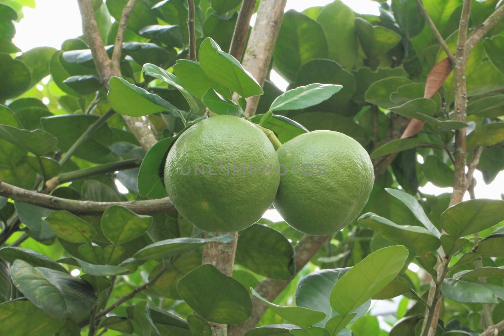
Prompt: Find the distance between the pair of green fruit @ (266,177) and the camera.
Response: 723mm

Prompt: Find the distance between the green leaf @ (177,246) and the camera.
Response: 826mm

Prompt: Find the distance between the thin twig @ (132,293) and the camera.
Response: 950mm

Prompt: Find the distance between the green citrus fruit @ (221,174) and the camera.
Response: 708mm

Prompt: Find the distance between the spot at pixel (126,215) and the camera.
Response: 843mm

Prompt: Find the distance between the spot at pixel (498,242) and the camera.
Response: 788mm

